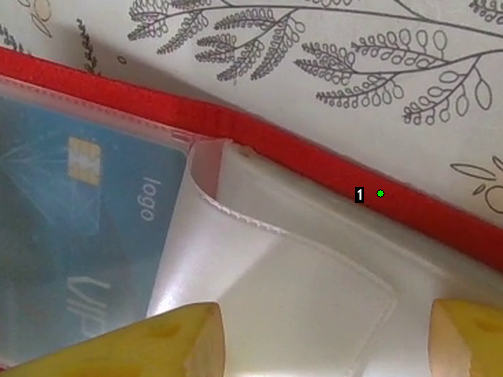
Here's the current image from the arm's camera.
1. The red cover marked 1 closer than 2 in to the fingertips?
yes
